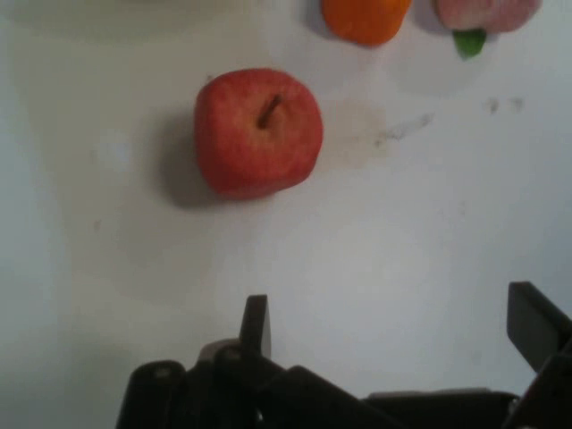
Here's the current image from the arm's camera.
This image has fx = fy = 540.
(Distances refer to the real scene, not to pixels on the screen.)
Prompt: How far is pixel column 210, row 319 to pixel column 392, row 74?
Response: 20.5cm

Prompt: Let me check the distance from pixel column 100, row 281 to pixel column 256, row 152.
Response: 11.7cm

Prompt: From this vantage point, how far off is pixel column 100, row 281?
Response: 30.5cm

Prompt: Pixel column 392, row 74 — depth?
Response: 37.4cm

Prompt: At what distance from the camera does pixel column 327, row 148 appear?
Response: 35.3cm

